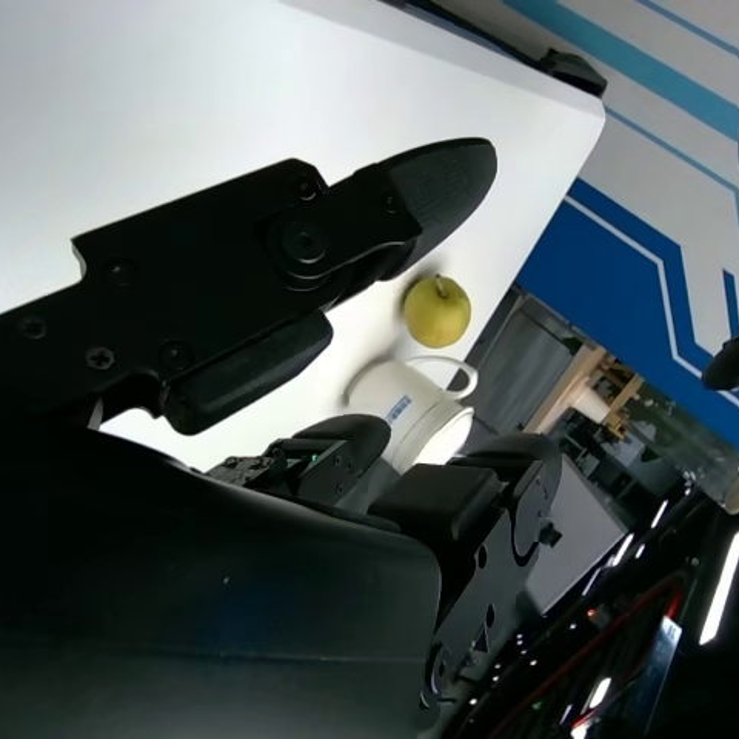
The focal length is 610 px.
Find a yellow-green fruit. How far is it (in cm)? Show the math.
Location: (436, 304)
Endpoints: (437, 276), (437, 347)
Span in the image = 347 - 276 = 71 px
True span ≈ 6.7 cm
Depth = focal length * true span / span in the image = 610 * 6.7 / 71 = 57.6 cm
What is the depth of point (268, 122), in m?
0.301
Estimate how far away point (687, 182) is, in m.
0.981
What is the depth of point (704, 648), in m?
3.589
